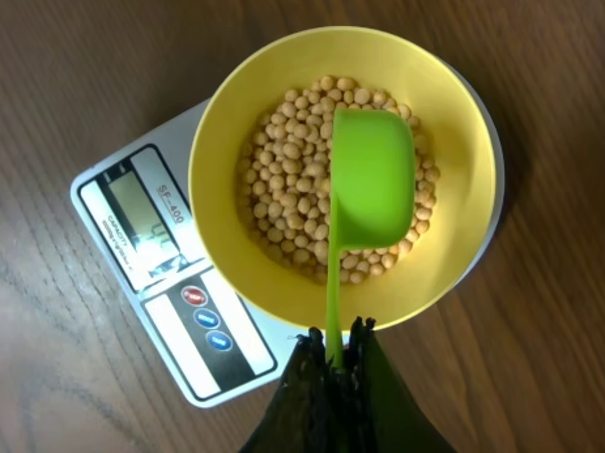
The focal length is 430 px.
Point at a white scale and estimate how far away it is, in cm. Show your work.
Position in the image: (222, 343)
Endpoints: (135, 141), (246, 391)
Size in pixels = √((246 − 135)² + (391 − 141)²) = 274 px
Real size ≈ 15.1 cm
Distance from the camera = focal length × real size / size in pixels = 430 × 15.1 / 274 = 23.7 cm
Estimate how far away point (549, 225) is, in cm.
24.7
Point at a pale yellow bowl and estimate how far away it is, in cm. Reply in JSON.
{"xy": [362, 54], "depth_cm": 17.3}
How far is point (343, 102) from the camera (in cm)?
19.2
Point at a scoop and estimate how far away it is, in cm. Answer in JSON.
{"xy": [371, 213], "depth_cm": 11.6}
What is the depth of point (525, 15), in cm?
23.6
